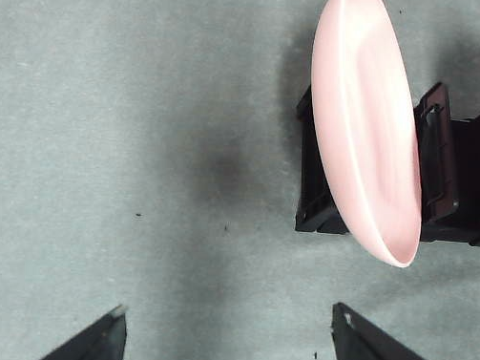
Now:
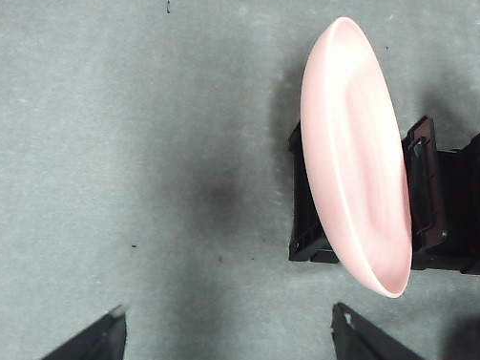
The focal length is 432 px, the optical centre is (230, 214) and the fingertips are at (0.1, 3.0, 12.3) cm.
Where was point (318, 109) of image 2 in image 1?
[330, 77]
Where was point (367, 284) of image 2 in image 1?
[375, 253]
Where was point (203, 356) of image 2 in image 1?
[208, 324]
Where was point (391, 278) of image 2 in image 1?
[400, 247]
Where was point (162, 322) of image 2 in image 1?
[167, 290]
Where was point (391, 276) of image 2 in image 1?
[400, 245]
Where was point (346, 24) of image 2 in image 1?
out of view
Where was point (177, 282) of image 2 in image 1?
[182, 251]
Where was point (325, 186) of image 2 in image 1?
[335, 156]
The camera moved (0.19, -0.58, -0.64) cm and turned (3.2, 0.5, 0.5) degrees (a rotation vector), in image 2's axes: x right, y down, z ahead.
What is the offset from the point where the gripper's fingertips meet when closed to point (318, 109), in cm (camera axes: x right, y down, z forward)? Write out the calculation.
Match in image 1: (330, 77)
Lens distortion: small
With the camera's turn undone = (330, 77) rotated by (-3.2, -0.5, -0.5) degrees = (323, 103)
Disparity in y = 103 - 109 = -6 px, too small to triangulate
Depth ≈ 24.7 cm
Right of the camera = (x - centre x) * depth / focal length = (318 - 230) * 24.7 / 432 = 5.0 cm
Down from the camera = (y - centre y) * depth / focal length = (109 - 214) * 24.7 / 432 = -6.0 cm
Offset = (right, down, depth) - fingertips = (5.0, -6.0, 24.7) - (0.1, 3.0, 12.3) = (4.9, -9.0, 12.4) cm
Would closing now pinch that exact spot? no
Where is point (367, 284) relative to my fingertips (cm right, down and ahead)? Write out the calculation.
Match in image 1: (375, 253)
Lens distortion: small
With the camera's turn undone = (375, 253) rotated by (-3.2, -0.5, -0.5) degrees = (372, 276)
Disparity in y = 276 - 284 = -8 px, too small to triangulate
Depth ≈ 27.0 cm
Right of the camera = (x - centre x) * depth / focal length = (367 - 230) * 27.0 / 432 = 8.6 cm
Down from the camera = (y - centre y) * depth / focal length = (284 - 214) * 27.0 / 432 = 4.4 cm
Offset = (right, down, depth) - fingertips = (8.6, 4.4, 27.0) - (0.1, 3.0, 12.3) = (8.5, 1.4, 14.7) cm
Would closing now pinch that exact spot? no
